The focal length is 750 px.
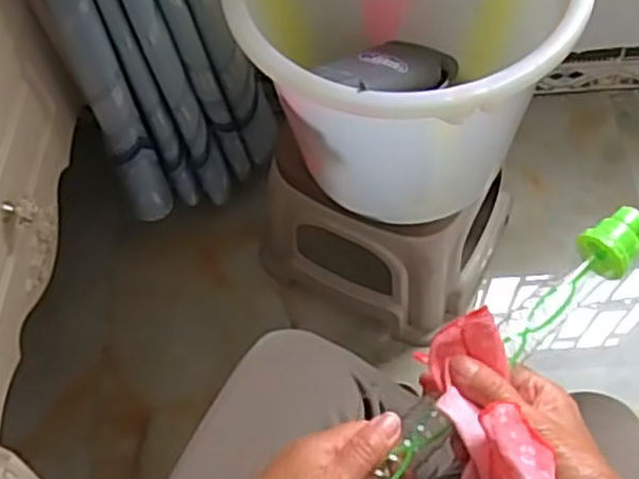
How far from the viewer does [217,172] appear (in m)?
1.041

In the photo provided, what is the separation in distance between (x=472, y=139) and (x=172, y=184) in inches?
18.19

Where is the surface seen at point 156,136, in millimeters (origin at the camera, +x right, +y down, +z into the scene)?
(-201, -129, 940)

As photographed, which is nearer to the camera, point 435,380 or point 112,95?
point 435,380

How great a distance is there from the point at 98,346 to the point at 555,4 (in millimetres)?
766

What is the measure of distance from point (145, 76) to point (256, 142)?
25.6 cm

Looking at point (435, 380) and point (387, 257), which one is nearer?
point (435, 380)

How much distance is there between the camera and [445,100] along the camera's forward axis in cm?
56.9

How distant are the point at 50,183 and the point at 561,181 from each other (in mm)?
713

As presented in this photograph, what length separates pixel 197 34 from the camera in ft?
2.785

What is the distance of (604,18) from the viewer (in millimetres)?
1068

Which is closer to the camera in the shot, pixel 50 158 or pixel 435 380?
pixel 435 380

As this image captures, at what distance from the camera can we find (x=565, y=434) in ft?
1.242

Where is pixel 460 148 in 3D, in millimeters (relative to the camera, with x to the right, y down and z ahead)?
(145, -93, 757)

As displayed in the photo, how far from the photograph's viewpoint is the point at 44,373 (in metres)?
1.070

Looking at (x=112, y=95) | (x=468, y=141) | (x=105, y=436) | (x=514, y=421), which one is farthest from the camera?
(x=105, y=436)

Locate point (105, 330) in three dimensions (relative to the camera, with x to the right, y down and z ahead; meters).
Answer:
(-0.299, 0.126, 1.092)

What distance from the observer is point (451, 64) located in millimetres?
871

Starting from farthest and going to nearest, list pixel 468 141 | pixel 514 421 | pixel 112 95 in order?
1. pixel 112 95
2. pixel 468 141
3. pixel 514 421

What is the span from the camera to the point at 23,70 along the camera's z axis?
30.88 inches

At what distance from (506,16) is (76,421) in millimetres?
740

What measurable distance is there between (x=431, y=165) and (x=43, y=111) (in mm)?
424

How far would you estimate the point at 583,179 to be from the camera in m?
1.108
